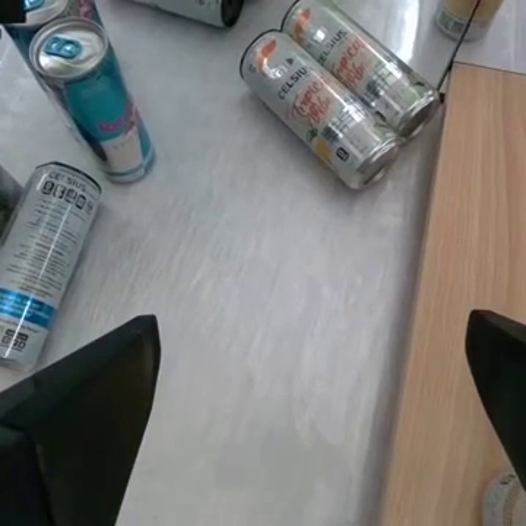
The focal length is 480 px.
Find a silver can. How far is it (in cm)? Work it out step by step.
Location: (319, 27)
Opposite edges: (343, 82), (378, 43)
Size in pixels = sqrt((378 - 343)^2 + (82 - 43)^2) = 52 px
True size ≈ 4.3 cm
Depth = focal length * true size / size in pixels = 480 * 4.3 / 52 = 39.7 cm
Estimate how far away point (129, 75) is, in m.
0.470
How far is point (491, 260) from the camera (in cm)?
34.5
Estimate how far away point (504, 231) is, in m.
0.353
